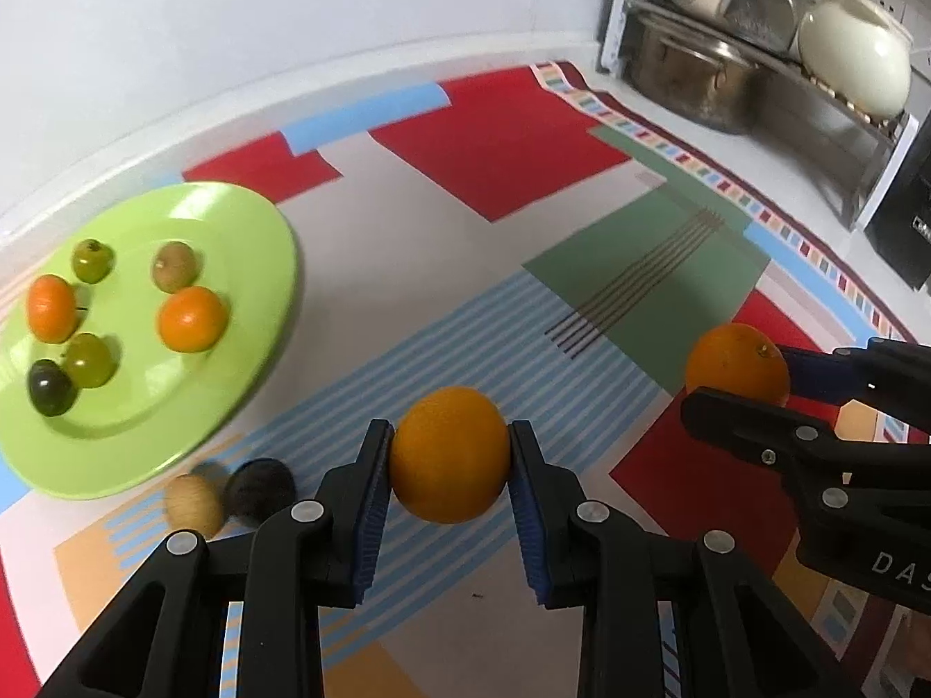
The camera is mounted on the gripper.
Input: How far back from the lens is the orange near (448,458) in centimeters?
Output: 9.7 cm
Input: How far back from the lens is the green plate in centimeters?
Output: 16.2 cm
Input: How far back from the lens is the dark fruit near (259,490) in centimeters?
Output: 13.0 cm
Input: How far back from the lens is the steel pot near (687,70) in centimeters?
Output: 37.2 cm
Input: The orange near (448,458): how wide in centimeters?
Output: 3.0 cm
